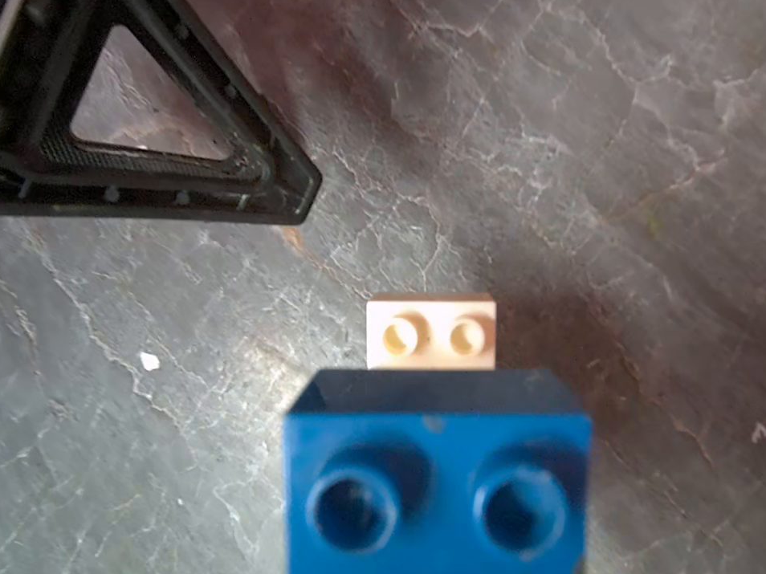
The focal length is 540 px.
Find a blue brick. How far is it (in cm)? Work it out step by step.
Position in the image: (463, 560)
Opposite edges: (289, 542), (583, 546)
Size in the image = sqrt((583 - 289)^2 + (546 - 542)^2) = 294 px
True size: about 3.2 cm
Distance = focal length * true size / size in the image = 540 * 3.2 / 294 = 5.9 cm
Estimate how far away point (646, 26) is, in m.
0.18
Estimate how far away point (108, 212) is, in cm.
11.9
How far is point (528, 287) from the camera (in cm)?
18.2
